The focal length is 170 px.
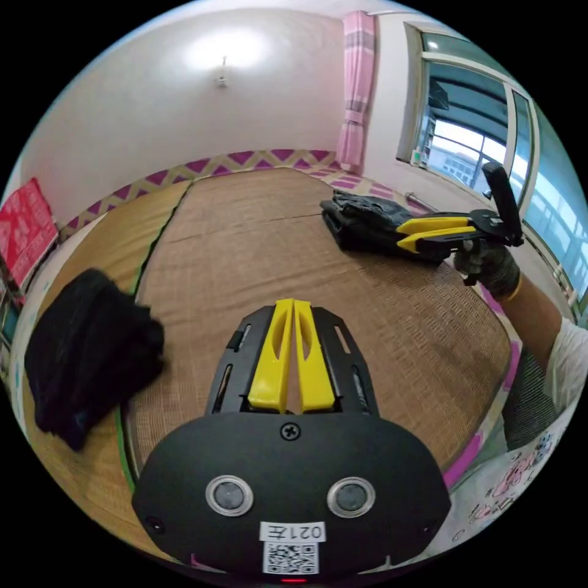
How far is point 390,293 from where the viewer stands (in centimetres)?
34.0

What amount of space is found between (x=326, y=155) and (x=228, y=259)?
1.865 metres

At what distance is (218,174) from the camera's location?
1.228 m

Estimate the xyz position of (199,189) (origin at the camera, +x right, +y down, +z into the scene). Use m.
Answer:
(-0.641, -0.716, 0.895)

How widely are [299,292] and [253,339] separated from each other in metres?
0.247

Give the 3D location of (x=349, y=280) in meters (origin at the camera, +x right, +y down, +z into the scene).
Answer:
(0.113, -0.039, 0.361)

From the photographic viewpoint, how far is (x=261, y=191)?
0.792 meters

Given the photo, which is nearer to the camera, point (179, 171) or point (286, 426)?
point (286, 426)

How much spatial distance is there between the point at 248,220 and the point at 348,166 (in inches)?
64.92

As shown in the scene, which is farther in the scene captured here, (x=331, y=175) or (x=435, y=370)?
(x=331, y=175)

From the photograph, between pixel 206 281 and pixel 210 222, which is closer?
pixel 206 281

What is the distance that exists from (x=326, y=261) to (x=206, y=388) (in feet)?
1.145

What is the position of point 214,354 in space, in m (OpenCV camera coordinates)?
(-0.128, 0.086, 0.242)

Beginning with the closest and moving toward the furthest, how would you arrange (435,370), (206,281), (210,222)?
(435,370)
(206,281)
(210,222)

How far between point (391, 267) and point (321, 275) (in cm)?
19.4

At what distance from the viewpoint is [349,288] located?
34.7cm

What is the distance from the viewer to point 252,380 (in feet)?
0.225

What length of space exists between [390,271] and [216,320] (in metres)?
0.403

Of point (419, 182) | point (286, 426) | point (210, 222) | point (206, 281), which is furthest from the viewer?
point (419, 182)

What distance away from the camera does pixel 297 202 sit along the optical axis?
67.4 centimetres

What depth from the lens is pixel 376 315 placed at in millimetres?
305

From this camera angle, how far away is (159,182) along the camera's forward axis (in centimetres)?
105.3

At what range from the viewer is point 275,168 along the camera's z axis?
4.307ft
